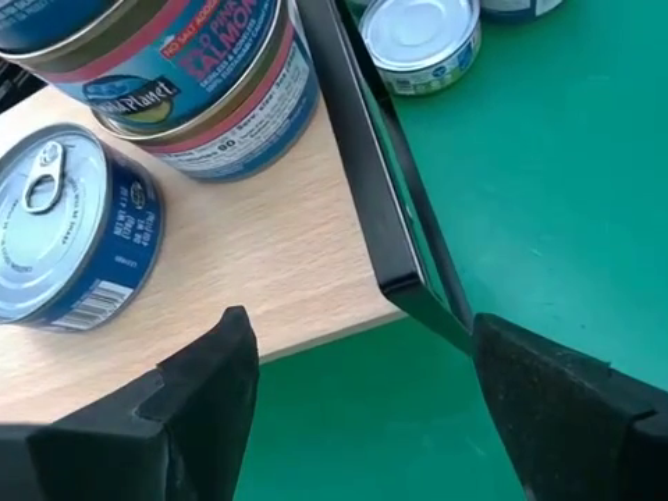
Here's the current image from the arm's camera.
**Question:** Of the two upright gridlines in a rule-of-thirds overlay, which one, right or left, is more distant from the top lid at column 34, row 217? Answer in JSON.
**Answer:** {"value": "right"}

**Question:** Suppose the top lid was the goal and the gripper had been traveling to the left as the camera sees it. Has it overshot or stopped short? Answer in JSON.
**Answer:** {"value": "stopped short"}

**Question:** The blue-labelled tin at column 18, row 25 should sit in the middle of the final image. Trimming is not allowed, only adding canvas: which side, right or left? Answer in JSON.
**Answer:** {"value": "left"}

